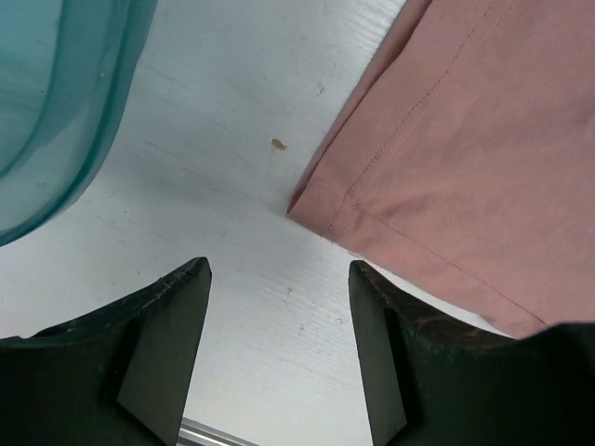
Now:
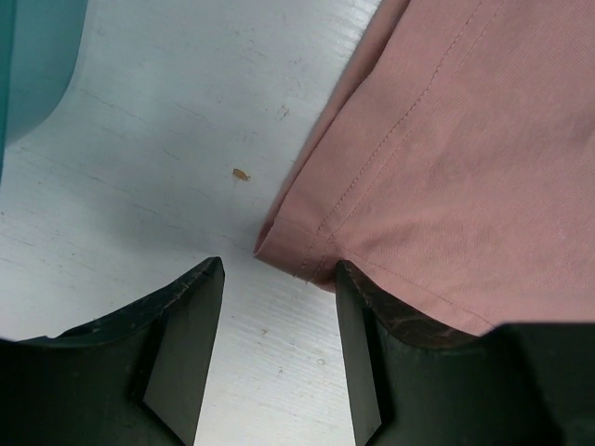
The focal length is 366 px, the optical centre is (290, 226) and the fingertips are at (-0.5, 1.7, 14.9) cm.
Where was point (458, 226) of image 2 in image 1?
[470, 197]
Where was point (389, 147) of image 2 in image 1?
[411, 123]
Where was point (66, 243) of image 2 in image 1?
[120, 202]
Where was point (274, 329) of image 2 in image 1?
[299, 288]
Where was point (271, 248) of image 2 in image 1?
[302, 210]
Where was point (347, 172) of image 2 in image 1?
[372, 144]
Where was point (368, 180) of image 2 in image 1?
[391, 152]
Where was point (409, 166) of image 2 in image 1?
[428, 141]
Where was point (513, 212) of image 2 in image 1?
[520, 186]
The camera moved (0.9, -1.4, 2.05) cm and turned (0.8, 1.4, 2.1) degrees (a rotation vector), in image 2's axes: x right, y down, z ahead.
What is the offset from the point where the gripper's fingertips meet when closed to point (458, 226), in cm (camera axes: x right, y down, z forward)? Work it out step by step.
Same point in image 1: (470, 197)
Lens distortion: small
With the camera's turn undone = (470, 197) rotated by (-0.8, -1.4, -2.1) degrees = (458, 196)
Disparity in y = 196 - 226 = -30 px
Pixels from centre = 196 - 226 = -30 px
Depth = (focal length × move down - pixels from centre × move ahead) / disparity = (366 × (-1.4) - (-30) × 2.05) / (-30) = (-512.4 - (-61.5)) / (-30) = -450.9 / (-30) = 15.0 cm
Right of the camera = (x - centre x) × depth / focal length = (458 - 290) × 15.0 / 366 = 6.9 cm
Down from the camera = (y - centre y) × depth / focal length = (226 - 226) × 15.0 / 366 = 0.0 cm
Offset = (right, down, depth) - fingertips = (6.9, 0.0, 15.0) - (-0.5, 1.7, 14.9) = (7.4, -1.7, 0.1) cm
Between the fingers? no
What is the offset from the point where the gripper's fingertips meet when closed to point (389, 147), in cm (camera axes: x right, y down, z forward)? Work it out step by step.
Same point in image 1: (411, 123)
Lens distortion: small
With the camera's turn undone = (411, 123) rotated by (-0.8, -1.4, -2.1) degrees = (397, 125)
Disparity in y = 125 - 147 = -22 px
Pixels from centre = 125 - 226 = -101 px
Depth = (focal length × move down - pixels from centre × move ahead) / disparity = (366 × (-1.4) - (-101) × 2.05) / (-22) = (-512.4 - (-207.05)) / (-22) = -305.35 / (-22) = 13.9 cm
Right of the camera = (x - centre x) × depth / focal length = (389 - 290) × 13.9 / 366 = 3.8 cm
Down from the camera = (y - centre y) × depth / focal length = (147 - 226) × 13.9 / 366 = -3.0 cm
Offset = (right, down, depth) - fingertips = (3.8, -3.0, 13.9) - (-0.5, 1.7, 14.9) = (4.3, -4.7, -1.0) cm
Between the fingers? no
